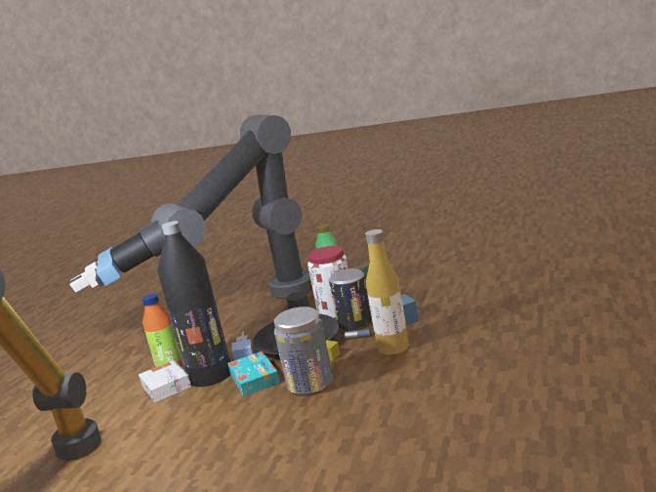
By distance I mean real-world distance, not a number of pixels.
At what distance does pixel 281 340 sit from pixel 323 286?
296mm

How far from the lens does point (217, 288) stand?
174.6 centimetres

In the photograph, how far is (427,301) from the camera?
56.58 inches

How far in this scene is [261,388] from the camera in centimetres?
119.9

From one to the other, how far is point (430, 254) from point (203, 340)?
0.700 metres

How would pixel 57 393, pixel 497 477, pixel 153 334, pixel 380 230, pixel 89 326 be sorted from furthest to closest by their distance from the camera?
pixel 89 326 > pixel 153 334 > pixel 380 230 > pixel 57 393 > pixel 497 477

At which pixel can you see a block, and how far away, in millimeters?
[241,348], 1292 millimeters

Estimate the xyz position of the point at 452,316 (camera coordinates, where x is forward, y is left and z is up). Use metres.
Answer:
(1.345, -0.250, -0.142)

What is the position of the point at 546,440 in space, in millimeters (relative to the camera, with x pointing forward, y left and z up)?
(931, -302, -270)

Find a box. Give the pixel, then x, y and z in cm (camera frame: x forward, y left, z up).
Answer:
(164,381), at (124.0, 30.5, -25.3)

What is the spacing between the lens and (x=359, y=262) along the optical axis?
1.741m

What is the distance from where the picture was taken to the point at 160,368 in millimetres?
1294

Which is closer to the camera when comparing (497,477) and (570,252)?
(497,477)

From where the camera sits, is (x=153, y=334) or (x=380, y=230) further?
(x=153, y=334)

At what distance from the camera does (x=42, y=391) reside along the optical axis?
1.058 m

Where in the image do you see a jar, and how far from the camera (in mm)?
(303, 350), 1124 mm

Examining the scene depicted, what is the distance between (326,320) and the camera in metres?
1.391

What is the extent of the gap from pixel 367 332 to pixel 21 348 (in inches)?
24.80

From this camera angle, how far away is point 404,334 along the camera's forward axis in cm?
124.2

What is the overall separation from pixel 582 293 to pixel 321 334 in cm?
55.6

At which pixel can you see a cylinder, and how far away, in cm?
(297, 300), 148.7 cm
